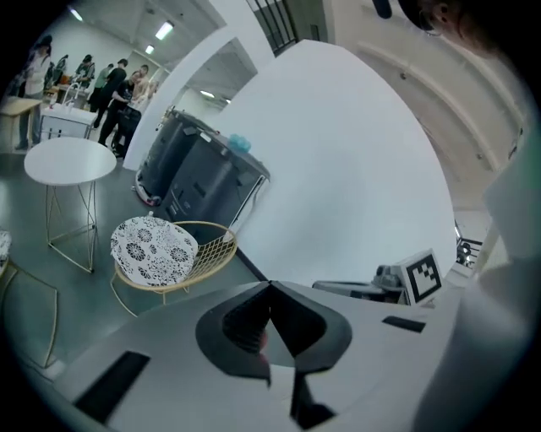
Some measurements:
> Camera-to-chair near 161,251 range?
51.8cm
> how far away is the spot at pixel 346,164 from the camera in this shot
101.1cm
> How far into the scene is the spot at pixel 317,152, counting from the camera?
109.7cm
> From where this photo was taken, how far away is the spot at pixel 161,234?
57.0cm
